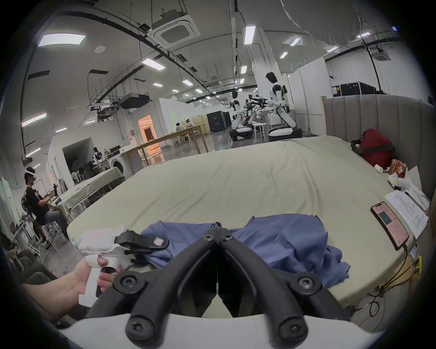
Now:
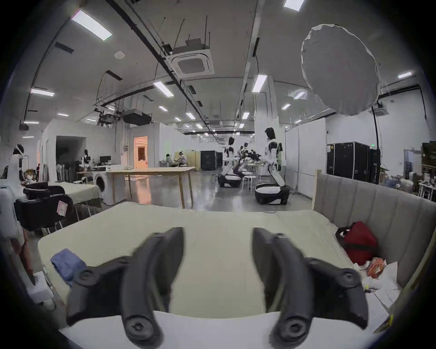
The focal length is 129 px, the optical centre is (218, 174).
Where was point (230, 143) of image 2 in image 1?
[234, 97]
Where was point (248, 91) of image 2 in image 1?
[240, 45]
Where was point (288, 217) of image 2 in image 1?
[304, 141]
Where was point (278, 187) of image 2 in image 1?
[290, 128]
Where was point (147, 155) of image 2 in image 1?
[156, 133]
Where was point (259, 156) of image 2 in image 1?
[266, 100]
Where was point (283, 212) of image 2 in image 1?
[299, 139]
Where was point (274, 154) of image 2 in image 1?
[280, 96]
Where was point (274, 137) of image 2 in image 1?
[276, 80]
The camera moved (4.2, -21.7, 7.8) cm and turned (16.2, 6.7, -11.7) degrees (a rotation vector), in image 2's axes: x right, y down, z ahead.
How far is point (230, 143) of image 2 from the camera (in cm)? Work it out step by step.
In image 1: (234, 97)
Lens distortion: too large to triangulate
Estimated depth ≈ 387.3 cm
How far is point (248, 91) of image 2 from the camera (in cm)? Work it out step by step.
In image 1: (240, 45)
Lens distortion: too large to triangulate
Estimated depth ≈ 630.5 cm
